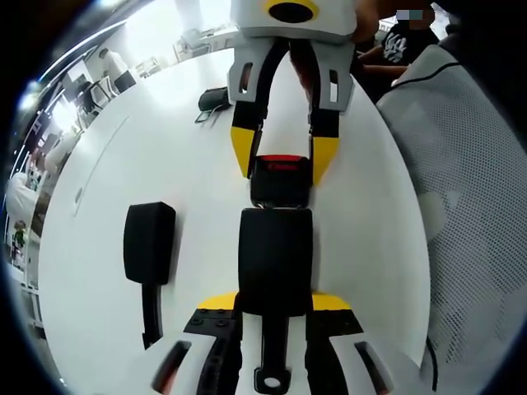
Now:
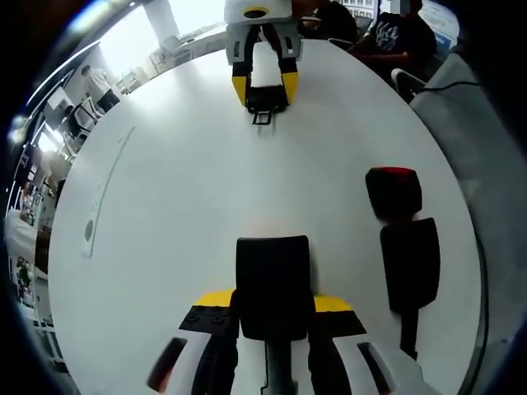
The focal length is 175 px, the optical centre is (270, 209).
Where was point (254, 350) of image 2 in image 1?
[138, 294]
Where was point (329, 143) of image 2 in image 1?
hidden
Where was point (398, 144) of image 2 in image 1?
hidden
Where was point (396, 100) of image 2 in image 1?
[361, 98]
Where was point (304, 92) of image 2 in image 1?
hidden
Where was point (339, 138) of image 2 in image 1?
hidden
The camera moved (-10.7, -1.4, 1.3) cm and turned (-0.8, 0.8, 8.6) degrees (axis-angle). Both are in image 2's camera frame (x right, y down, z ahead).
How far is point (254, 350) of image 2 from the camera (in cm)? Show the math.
In image 1: (138, 294)
Lens distortion: too large to triangulate
Depth ≈ 10.9 cm
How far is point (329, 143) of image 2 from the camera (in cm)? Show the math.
In image 1: hidden, so can't triangulate
Depth ≈ 17.6 cm
